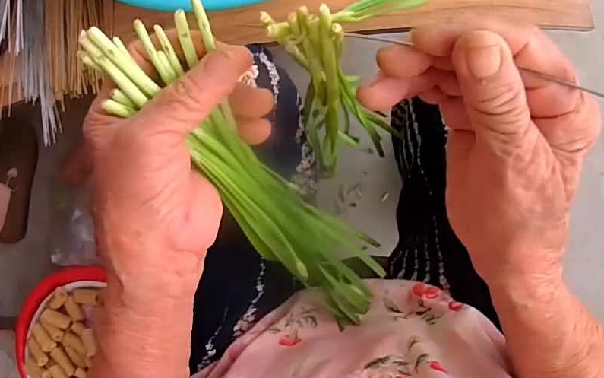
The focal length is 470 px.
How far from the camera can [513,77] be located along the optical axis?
0.502 feet

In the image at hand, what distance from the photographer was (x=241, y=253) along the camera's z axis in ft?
1.190

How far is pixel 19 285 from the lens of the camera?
84.7 cm

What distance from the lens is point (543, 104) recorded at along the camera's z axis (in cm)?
15.6

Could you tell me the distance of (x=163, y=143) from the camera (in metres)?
0.198

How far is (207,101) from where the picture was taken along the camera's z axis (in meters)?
0.207

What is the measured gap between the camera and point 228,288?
14.00 inches

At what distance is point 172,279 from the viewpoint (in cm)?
22.0
